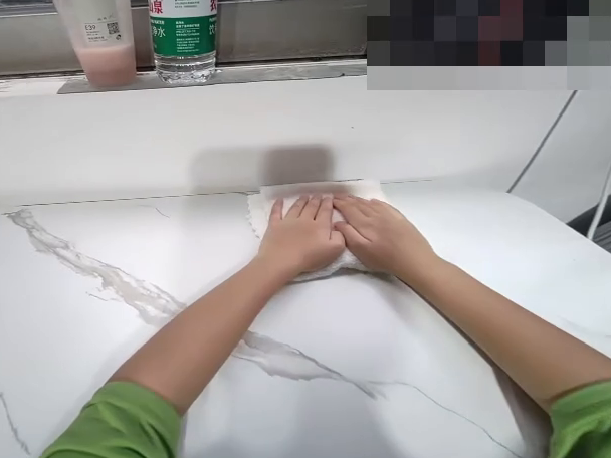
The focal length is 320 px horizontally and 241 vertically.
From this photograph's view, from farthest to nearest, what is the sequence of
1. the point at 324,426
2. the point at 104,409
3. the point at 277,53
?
the point at 277,53
the point at 324,426
the point at 104,409

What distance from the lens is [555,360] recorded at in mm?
296

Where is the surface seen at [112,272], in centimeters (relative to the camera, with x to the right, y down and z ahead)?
(-21.0, 6.7, 31.6)

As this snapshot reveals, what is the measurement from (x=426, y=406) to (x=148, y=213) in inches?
14.84

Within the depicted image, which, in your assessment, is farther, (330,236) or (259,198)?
(259,198)

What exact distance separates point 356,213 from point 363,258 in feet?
0.230

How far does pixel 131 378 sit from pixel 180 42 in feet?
1.243

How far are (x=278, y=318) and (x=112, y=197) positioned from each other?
340 mm

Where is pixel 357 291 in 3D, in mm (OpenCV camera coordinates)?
(50, 87, 381)

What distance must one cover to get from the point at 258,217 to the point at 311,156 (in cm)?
13.8

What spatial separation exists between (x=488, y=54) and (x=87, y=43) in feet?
1.246

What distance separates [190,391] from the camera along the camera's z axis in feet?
0.686

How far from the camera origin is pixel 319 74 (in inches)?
14.76

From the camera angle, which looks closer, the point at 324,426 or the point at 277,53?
the point at 324,426

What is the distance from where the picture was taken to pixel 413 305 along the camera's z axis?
0.383 metres

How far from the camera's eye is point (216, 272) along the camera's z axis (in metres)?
0.351

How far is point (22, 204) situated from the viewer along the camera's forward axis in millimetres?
382

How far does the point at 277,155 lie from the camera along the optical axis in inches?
17.65

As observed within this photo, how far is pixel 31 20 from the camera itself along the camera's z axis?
285mm

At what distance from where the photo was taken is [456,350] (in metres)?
0.354

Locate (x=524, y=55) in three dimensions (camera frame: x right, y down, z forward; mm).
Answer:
(180, -205, 377)

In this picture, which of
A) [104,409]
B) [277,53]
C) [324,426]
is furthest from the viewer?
[277,53]

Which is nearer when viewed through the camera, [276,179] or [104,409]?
[104,409]
